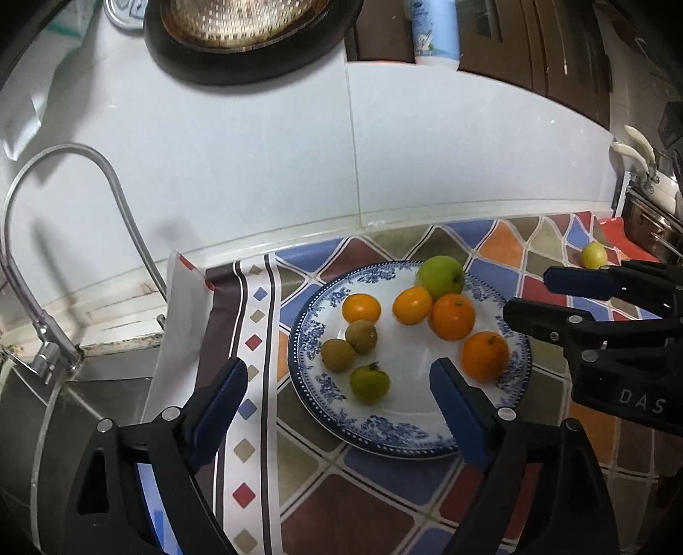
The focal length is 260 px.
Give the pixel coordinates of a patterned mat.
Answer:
(251, 384)

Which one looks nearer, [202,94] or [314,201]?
[202,94]

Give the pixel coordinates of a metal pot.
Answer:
(648, 226)

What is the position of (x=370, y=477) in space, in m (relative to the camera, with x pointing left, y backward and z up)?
(-0.021, -0.141, -0.124)

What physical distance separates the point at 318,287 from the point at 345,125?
18.8 centimetres

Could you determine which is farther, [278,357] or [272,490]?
[278,357]

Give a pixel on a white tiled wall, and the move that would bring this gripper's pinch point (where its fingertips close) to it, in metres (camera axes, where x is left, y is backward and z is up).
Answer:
(341,170), offset (-0.004, -0.145, 0.170)

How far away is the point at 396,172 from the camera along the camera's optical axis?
0.940 feet

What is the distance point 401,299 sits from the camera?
23.3 cm

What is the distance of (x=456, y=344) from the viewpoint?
0.215 metres

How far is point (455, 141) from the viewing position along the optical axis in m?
0.269

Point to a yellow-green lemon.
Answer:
(593, 254)

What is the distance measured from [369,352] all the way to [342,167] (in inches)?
7.86

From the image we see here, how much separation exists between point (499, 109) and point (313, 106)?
0.822ft

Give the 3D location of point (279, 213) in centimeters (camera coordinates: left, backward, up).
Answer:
(6.8, -29.2, 9.0)

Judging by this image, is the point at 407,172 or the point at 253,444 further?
the point at 407,172

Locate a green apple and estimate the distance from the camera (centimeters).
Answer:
(440, 277), 23.2 centimeters

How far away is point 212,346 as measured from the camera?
244 millimetres

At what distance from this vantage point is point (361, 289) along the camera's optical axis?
0.281 m

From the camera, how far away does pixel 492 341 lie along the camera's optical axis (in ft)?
0.560

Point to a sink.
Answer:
(86, 384)

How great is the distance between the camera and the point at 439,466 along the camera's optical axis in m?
0.138

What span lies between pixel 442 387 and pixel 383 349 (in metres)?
0.127
